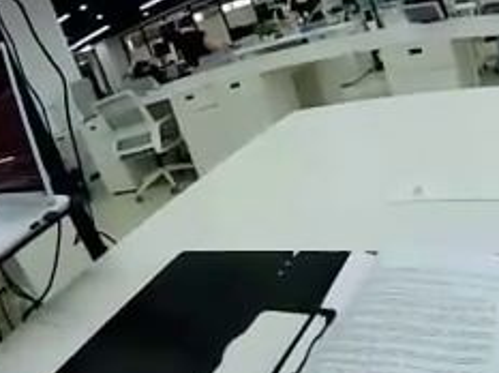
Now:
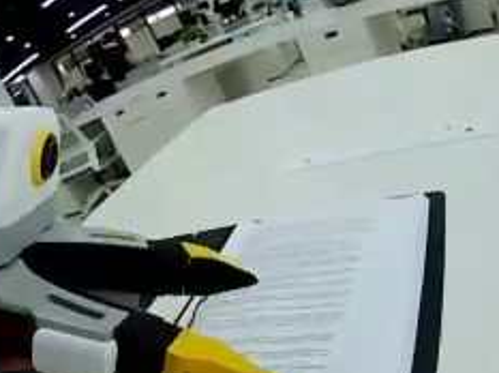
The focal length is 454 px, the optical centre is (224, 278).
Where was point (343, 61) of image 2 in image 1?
[431, 83]
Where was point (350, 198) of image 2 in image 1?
[470, 245]
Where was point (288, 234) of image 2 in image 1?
[410, 277]
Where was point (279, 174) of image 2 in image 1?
[387, 201]
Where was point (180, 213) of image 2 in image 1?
[274, 226]
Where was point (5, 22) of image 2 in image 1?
out of view
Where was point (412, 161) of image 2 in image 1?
out of view
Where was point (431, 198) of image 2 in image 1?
out of view
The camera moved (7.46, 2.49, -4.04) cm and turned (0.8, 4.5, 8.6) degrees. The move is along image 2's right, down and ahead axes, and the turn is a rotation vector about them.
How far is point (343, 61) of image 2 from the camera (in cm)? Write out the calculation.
Same point in image 1: (431, 83)
Lens distortion: too large to triangulate
Estimated depth ≈ 217.2 cm
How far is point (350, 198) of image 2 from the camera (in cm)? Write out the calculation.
Same point in image 1: (470, 245)
Lens distortion: too large to triangulate
Estimated depth ≈ 47.7 cm
